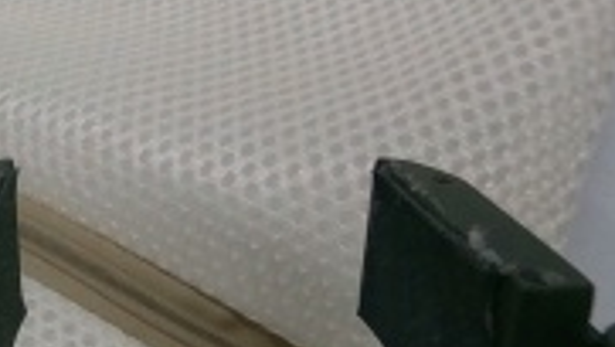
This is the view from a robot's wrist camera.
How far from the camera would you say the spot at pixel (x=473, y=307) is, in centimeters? 7.9 centimeters
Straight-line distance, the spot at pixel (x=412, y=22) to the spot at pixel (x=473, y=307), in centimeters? 10.9 centimeters
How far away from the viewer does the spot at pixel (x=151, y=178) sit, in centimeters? 14.4 centimeters
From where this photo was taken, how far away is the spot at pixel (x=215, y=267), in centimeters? 13.9 centimeters
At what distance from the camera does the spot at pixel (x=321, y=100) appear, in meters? 0.160 meters
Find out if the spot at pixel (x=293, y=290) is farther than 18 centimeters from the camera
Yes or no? no
